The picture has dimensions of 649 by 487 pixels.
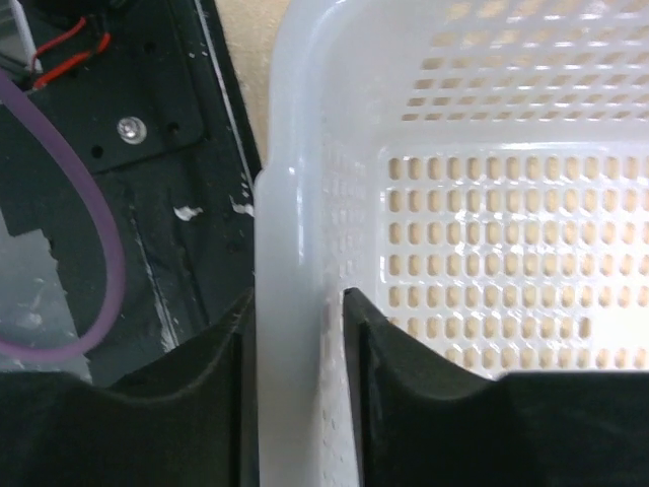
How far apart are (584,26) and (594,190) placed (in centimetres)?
10.5

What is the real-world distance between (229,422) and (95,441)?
0.056 m

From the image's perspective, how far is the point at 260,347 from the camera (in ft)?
0.386

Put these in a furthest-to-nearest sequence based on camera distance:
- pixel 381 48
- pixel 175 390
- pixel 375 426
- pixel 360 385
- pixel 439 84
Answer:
pixel 439 84, pixel 381 48, pixel 360 385, pixel 375 426, pixel 175 390

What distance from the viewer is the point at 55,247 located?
0.225m

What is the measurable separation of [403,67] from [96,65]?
6.04 inches

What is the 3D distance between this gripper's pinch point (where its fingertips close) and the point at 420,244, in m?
0.094

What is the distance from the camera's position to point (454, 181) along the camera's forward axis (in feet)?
0.729

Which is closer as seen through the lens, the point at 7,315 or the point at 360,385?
the point at 360,385

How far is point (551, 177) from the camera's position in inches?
8.74

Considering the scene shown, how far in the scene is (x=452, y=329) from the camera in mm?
225

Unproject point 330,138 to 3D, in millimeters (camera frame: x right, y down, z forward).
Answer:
(2, -33, 141)

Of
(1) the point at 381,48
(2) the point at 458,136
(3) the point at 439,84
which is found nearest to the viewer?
(1) the point at 381,48

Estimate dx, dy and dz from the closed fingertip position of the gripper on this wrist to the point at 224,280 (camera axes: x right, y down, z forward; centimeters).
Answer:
(-4.4, 0.1, 7.8)

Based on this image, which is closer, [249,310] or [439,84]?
[249,310]

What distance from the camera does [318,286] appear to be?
12.2 cm

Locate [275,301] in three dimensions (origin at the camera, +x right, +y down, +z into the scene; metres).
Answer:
(-0.013, 0.016, 0.118)

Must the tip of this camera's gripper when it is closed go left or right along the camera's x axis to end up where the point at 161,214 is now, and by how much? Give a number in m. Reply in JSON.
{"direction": "left", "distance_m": 0.076}

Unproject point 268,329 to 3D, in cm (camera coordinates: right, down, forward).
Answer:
(-1.5, 2.3, 11.8)

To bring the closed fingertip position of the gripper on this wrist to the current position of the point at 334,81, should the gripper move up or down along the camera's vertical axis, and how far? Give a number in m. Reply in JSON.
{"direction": "up", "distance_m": 0.067}

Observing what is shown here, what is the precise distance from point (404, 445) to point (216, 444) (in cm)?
3.7

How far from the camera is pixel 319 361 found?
0.400 ft

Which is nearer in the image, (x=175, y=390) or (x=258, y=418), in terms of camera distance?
(x=175, y=390)

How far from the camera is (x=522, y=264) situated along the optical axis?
224 mm

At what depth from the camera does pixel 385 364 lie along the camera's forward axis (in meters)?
0.085

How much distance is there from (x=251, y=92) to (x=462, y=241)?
0.130 m

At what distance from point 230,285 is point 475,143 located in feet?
0.467
